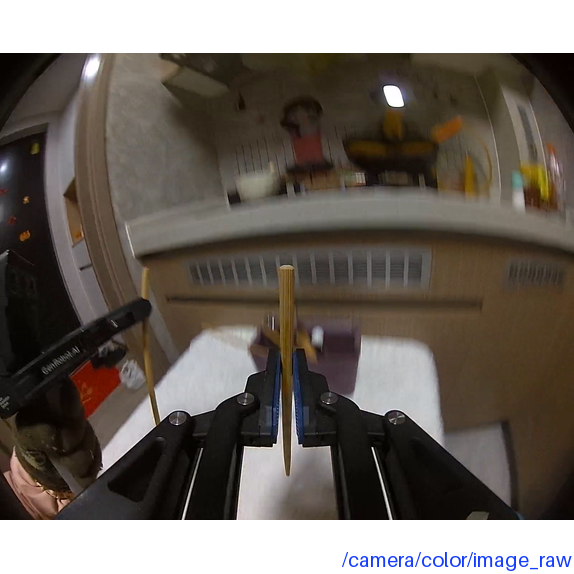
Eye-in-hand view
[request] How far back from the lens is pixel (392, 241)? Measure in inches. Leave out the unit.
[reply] 14
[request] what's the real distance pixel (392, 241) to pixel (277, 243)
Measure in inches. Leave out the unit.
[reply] 9
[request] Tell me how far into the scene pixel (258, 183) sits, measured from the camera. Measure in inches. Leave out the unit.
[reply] 18
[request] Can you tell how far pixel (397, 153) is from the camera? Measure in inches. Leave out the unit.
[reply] 16
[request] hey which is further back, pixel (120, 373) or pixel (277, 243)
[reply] pixel (120, 373)
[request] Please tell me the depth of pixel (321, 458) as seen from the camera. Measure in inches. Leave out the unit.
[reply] 10
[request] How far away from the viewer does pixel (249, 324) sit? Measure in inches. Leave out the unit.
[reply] 23
